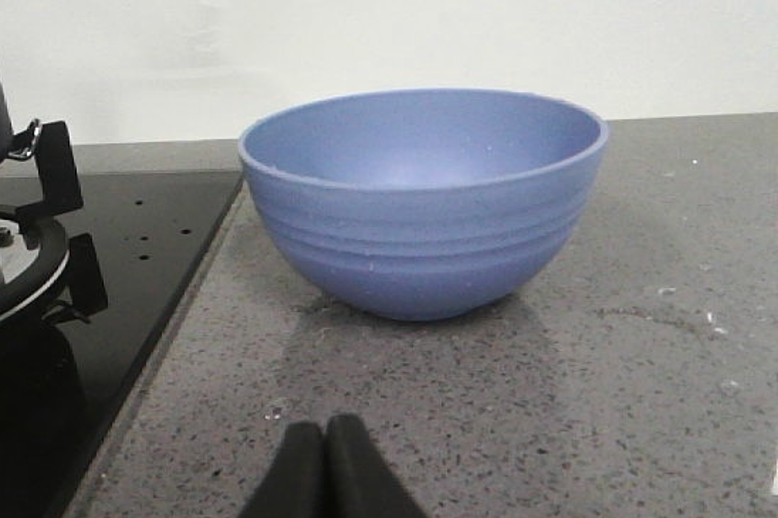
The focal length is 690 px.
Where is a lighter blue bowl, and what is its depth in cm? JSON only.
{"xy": [419, 203], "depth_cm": 22.7}
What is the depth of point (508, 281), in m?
0.26
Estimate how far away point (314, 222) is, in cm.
24.7
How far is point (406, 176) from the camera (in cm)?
36.2
